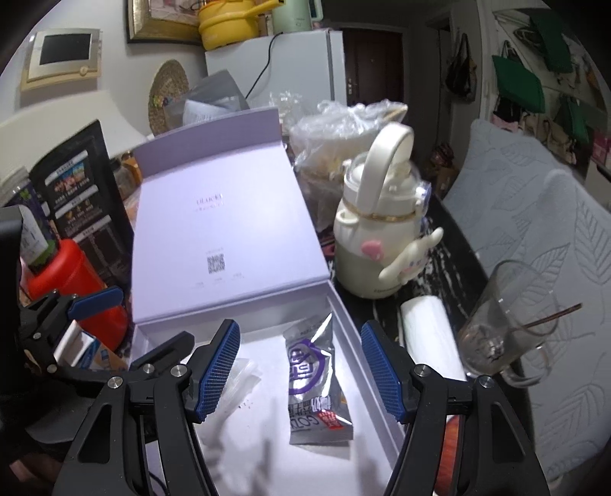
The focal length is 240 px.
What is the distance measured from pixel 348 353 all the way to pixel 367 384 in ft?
0.14

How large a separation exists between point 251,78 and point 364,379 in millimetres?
908

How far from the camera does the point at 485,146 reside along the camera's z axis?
501 millimetres

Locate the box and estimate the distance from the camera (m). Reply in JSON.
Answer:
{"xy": [344, 317], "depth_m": 0.210}

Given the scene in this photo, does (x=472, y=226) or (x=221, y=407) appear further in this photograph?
(x=472, y=226)

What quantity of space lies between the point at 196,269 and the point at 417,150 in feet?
11.19

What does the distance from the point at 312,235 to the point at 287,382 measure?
15.4cm

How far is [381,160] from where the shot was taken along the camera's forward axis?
16.1cm

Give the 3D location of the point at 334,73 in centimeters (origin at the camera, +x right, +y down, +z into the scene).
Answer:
(11.9, -64.9, 62.0)

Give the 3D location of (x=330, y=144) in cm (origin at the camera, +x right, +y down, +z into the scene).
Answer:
(3.8, -14.8, 27.4)

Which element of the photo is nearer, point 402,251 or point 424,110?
point 402,251

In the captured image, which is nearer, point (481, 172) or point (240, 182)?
point (240, 182)

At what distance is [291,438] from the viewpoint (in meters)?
0.16

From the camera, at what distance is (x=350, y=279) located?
258 mm

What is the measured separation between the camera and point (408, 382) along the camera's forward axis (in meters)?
0.07

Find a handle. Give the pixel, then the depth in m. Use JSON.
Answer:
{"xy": [368, 181], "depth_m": 0.177}

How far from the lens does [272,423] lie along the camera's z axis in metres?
0.18

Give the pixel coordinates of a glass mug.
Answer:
(504, 336)

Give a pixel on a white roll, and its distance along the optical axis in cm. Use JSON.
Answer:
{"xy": [428, 332], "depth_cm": 20.7}

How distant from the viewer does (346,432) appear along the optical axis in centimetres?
13.9

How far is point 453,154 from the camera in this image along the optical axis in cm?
172.4

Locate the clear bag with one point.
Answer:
(241, 378)
